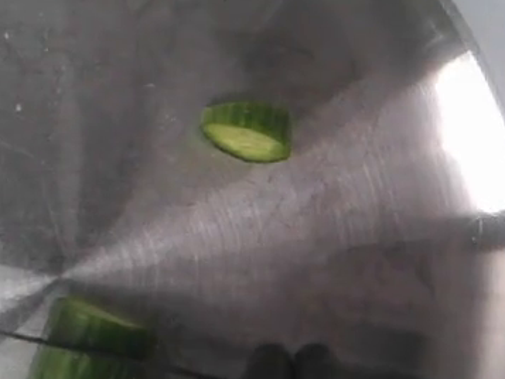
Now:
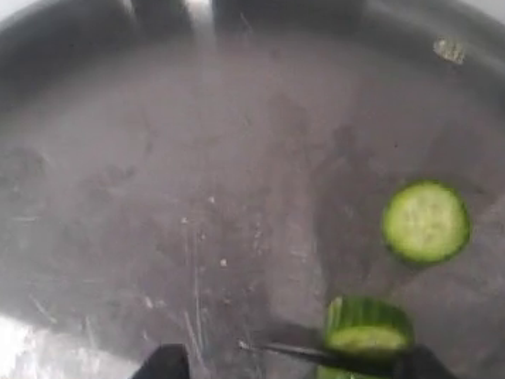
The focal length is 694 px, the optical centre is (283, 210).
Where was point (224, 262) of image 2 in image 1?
[19, 107]
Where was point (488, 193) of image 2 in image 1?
[317, 59]
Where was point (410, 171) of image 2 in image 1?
[238, 28]
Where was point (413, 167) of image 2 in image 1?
[241, 24]
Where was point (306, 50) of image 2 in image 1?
out of view
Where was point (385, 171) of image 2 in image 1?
[210, 25]
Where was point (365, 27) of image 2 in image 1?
out of view
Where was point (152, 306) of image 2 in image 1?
out of view
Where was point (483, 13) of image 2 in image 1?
out of view
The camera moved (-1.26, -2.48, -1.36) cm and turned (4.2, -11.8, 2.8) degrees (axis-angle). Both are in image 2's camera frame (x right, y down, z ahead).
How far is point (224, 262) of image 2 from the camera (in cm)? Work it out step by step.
Match in image 1: (19, 107)
Lens distortion: small
With the camera's turn undone = (19, 107) rotated by (-4.2, 11.8, -2.8) degrees = (171, 172)
Shift in y = 172 - 262 = -90 px
Pixels from centre = 172 - 210 = -38 px
Depth = (focal length * move down - pixels from centre * move ahead) / shift = (694 * (-2.48) - (-38) * (-1.36)) / (-90) = (-1721.12 - 51.68) / (-90) = -1772.8 / (-90) = 19.7 cm
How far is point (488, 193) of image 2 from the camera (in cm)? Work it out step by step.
Match in image 1: (317, 59)
Lens distortion: small
With the camera's turn undone = (317, 59) rotated by (-4.2, 11.8, -2.8) degrees = (456, 103)
Shift in y = 103 - 193 = -90 px
Pixels from centre = 103 - 210 = -107 px
Depth = (focal length * move down - pixels from centre * move ahead) / shift = (694 * (-2.48) - (-107) * (-1.36)) / (-90) = (-1721.12 - 145.52) / (-90) = -1866.64 / (-90) = 20.7 cm
